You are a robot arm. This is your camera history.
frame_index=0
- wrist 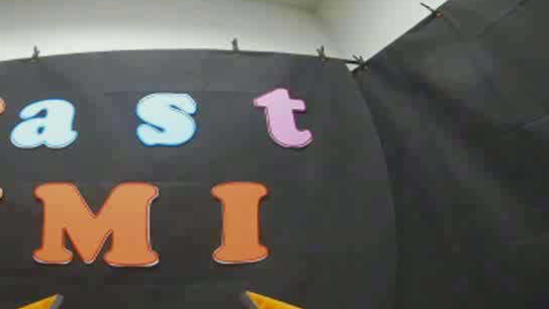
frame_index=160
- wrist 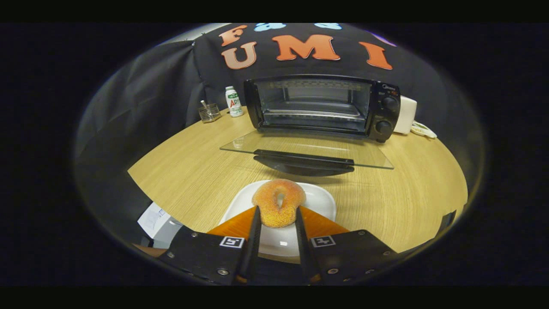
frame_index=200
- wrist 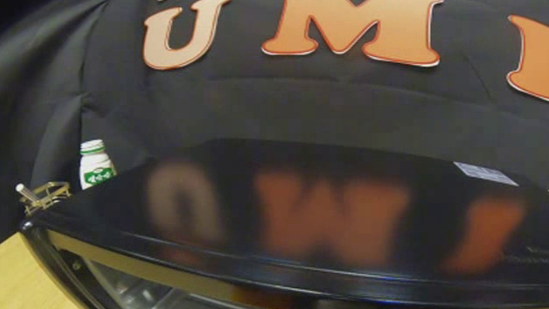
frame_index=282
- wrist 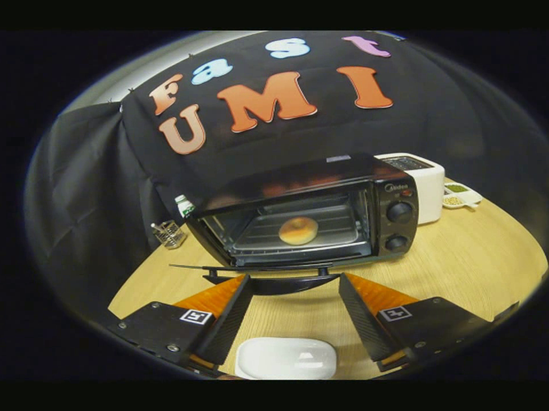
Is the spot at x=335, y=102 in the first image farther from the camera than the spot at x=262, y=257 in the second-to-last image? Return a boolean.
true
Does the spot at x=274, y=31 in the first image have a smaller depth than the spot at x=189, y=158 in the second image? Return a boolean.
false
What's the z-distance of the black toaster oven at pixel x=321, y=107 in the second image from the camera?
about 14.3 in
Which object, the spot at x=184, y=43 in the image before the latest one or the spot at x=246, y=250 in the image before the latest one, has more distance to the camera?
the spot at x=184, y=43 in the image before the latest one
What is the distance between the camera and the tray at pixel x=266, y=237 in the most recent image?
about 14.4 in
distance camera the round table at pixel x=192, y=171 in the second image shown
about 11.6 in
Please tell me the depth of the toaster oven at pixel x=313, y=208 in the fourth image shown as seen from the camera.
about 17.1 in
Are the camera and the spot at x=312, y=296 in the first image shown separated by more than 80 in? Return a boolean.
false
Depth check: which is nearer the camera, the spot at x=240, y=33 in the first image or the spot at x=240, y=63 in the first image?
the spot at x=240, y=63 in the first image
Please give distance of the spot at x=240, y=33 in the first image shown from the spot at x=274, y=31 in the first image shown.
about 10.6 in
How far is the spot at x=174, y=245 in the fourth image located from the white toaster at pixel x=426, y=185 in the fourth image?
about 33.3 in
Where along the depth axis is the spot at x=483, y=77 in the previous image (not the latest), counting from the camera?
about 17.6 in
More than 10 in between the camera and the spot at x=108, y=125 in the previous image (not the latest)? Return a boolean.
true
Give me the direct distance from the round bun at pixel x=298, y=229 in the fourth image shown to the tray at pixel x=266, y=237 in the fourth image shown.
about 3.0 in
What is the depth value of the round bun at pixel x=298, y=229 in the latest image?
about 12.7 in
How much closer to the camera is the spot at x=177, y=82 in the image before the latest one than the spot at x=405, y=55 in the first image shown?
14.6 in
